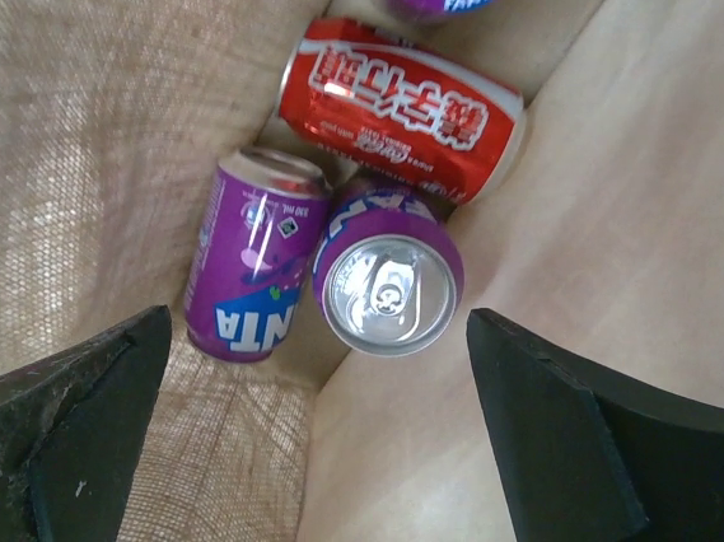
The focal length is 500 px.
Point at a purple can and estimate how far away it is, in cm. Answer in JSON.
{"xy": [269, 205], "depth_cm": 24.6}
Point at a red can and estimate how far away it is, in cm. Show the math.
Location: (370, 96)
Edge pixels: (290, 62), (514, 156)
Size in the image = sqrt((514 - 290)^2 + (156 - 62)^2) = 243 px
Physical size ≈ 11.3 cm
Distance = focal length * physical size / size in the image = 500 * 11.3 / 243 = 23.3 cm
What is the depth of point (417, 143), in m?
0.23
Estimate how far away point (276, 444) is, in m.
0.27
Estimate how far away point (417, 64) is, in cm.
22.7
